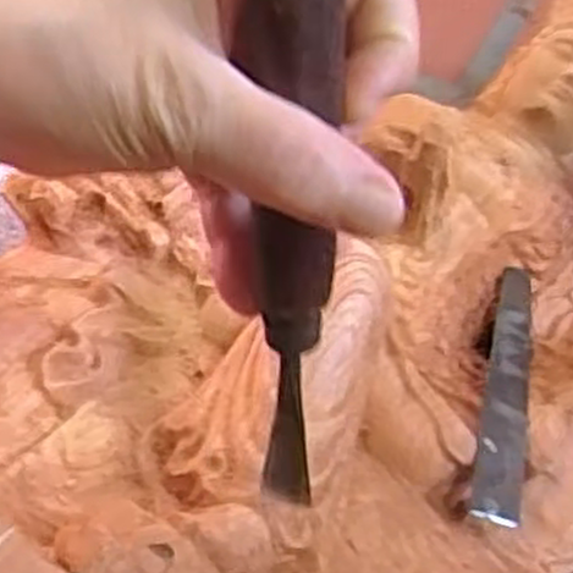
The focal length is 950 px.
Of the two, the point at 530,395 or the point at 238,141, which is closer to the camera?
the point at 238,141

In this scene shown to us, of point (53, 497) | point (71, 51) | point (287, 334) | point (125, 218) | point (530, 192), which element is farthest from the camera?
point (530, 192)

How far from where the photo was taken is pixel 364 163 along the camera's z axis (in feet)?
0.725

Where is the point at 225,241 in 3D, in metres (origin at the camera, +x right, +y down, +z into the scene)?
(-0.017, -0.013, 0.265)

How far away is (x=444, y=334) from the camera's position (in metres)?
0.429

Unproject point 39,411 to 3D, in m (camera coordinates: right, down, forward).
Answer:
(-0.088, 0.045, 0.335)

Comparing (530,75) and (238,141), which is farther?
(530,75)

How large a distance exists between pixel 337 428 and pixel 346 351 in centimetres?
2.6

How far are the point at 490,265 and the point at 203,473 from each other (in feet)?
0.661

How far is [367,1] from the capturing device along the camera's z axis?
235 millimetres

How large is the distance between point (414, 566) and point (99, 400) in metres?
0.125

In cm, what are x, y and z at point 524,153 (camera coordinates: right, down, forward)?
(12.6, -7.1, 51.2)

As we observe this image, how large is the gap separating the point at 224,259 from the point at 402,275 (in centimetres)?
18.6

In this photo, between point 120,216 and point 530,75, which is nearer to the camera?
point 120,216

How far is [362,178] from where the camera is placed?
220mm

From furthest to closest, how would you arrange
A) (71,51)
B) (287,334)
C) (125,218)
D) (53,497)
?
(125,218)
(53,497)
(287,334)
(71,51)

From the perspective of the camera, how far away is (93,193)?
0.414m

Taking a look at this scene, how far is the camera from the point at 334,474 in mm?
331

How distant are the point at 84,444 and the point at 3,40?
6.60 inches

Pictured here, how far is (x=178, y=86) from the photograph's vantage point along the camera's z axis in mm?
211

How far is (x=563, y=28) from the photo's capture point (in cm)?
52.8

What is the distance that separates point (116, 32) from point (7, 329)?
0.171 m

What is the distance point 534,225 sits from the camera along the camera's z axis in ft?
1.527
